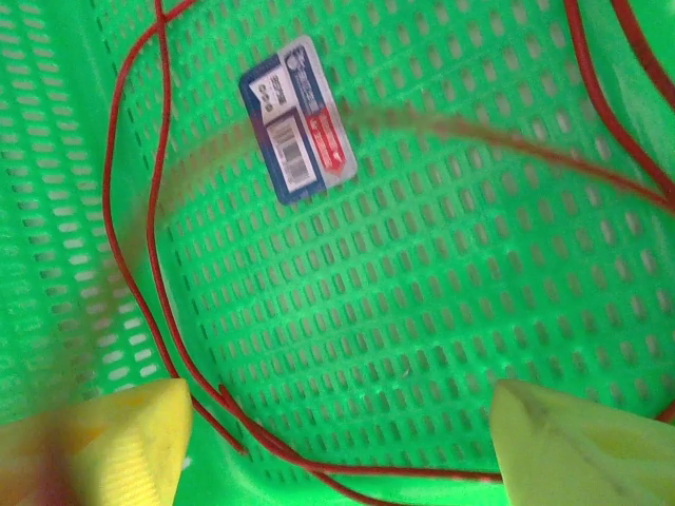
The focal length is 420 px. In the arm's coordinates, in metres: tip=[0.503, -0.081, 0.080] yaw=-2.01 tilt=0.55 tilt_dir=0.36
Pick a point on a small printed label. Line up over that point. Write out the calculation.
Small printed label: pixel (303, 142)
Spot straight below the gripper: (406, 334)
Error right in the picture: about -0.040 m
Error up in the picture: about 0.069 m
Picture right, in the arm's axes = (cos(yaw), sin(yaw)) = (cos(-2.01), sin(-2.01)) = (-0.425, -0.905)
Picture up, in the arm's axes = (-sin(yaw), cos(yaw)) = (0.905, -0.425)
Move = error right * picture right + error up * picture up = -0.040 * (-0.425, -0.905) + 0.069 * (0.905, -0.425) = (0.079, 0.007) m
New position = tip + move = (0.503, -0.081) + (0.079, 0.007) = (0.582, -0.074) m
Length of the move = sqrt(0.079^2 + 0.007^2) = 0.079 m
Lined up to begin with (within 0.02 m)? 0.079 >= 0.02, so no
